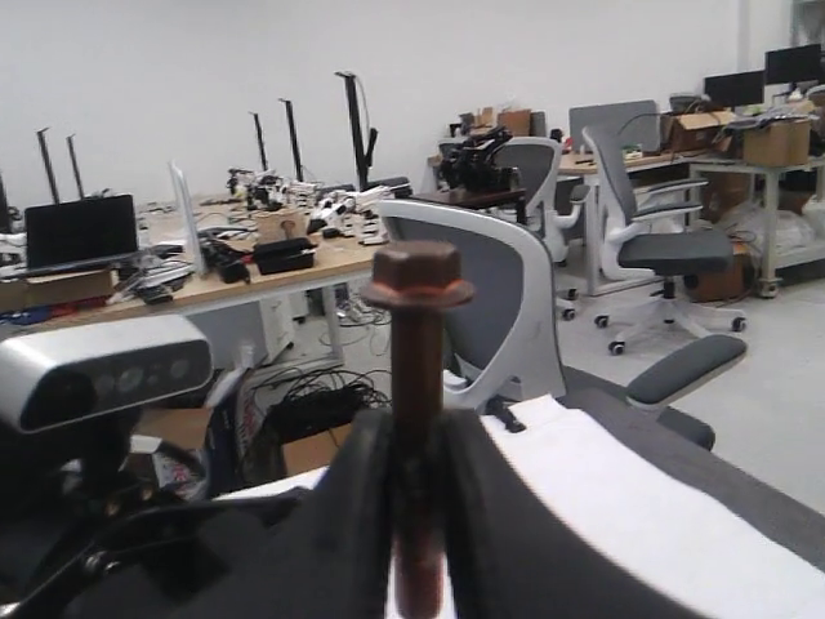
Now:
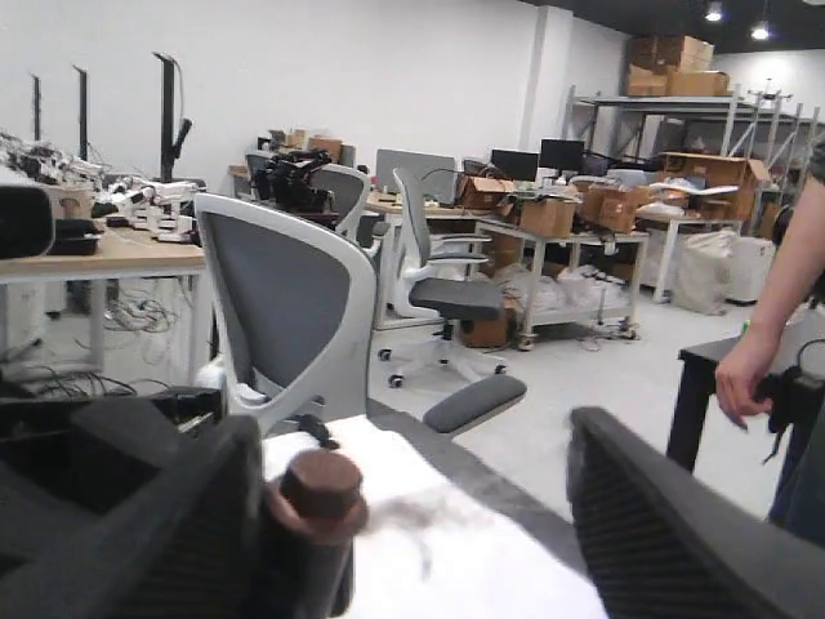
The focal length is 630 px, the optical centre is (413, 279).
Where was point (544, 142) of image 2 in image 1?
[769, 55]
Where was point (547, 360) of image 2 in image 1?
[797, 306]
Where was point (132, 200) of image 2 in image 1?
[337, 212]
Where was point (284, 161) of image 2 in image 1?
[465, 148]
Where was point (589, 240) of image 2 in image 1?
out of view
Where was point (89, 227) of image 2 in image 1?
[304, 244]
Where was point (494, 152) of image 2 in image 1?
[707, 80]
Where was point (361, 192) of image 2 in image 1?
[552, 159]
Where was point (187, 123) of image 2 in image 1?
[374, 131]
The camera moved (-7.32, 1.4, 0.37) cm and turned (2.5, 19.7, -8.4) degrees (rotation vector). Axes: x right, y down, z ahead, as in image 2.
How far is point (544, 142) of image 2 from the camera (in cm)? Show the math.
In image 1: (769, 55)
Lens distortion: small
Corrected for the turn = (769, 55) rotated by (-2.5, -19.7, 8.4) degrees = (542, 143)
Disparity in x = 542 − 544 = -2 px, too small to triangulate
Depth by eye ≈ 621.0 cm
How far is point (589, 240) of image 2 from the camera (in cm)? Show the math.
In image 1: out of view, so can't triangulate
Depth by eye ≈ 357.9 cm
